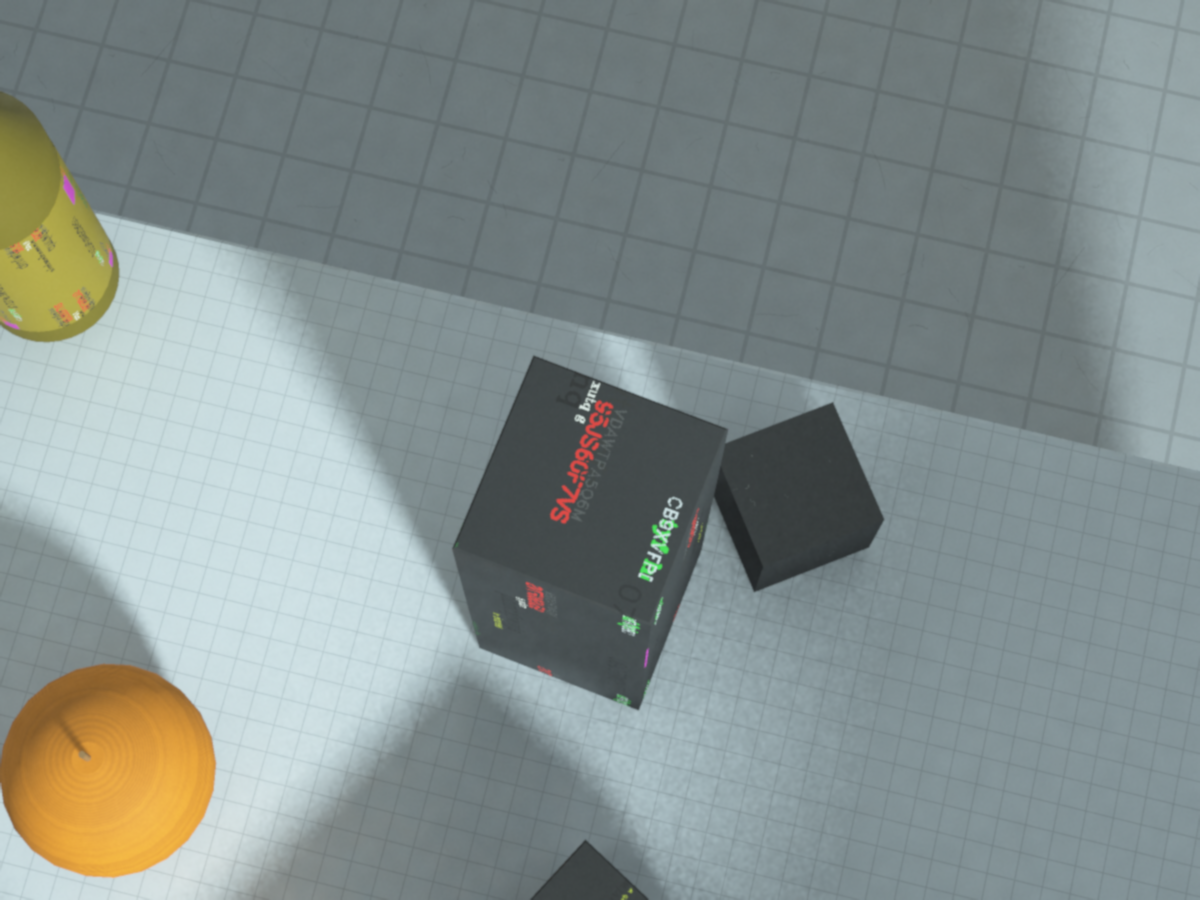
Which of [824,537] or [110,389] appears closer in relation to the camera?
[824,537]

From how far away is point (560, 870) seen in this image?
0.84m

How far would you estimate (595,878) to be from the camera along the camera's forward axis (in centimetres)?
83.8

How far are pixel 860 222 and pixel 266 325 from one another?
2.647ft

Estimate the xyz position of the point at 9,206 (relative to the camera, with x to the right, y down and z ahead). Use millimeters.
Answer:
(-215, -89, 831)

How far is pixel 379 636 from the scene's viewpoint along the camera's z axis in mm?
928

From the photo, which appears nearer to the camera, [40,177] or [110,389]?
[40,177]

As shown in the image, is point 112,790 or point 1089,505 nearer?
point 112,790

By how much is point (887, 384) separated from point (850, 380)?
0.03 m

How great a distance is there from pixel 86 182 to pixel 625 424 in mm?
1035

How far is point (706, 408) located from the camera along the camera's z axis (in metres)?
0.95

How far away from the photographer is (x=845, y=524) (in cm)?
88.8

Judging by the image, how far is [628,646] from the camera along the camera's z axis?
788mm

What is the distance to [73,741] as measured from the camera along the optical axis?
84.2cm

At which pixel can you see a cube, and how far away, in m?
[795,497], 0.891 m

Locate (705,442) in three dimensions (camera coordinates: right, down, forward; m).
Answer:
(0.035, -0.002, 0.752)

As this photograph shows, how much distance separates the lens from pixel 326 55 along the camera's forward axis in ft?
5.64

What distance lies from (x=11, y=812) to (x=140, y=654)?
9.5 centimetres
